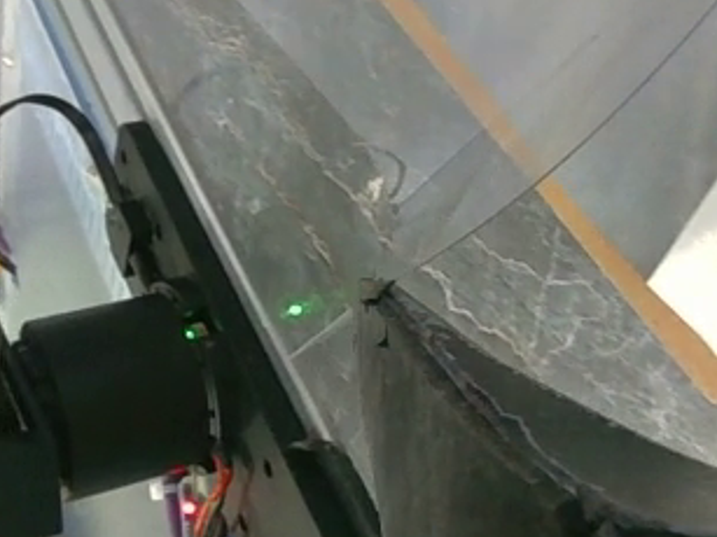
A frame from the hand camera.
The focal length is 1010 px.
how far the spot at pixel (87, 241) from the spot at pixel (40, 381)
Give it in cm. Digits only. 17.8
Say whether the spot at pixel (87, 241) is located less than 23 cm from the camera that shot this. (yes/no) No
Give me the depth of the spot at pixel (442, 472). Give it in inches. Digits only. 4.1
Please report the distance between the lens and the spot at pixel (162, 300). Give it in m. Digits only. 0.346
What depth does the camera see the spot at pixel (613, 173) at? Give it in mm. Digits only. 180
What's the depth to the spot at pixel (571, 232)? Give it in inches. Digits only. 7.6
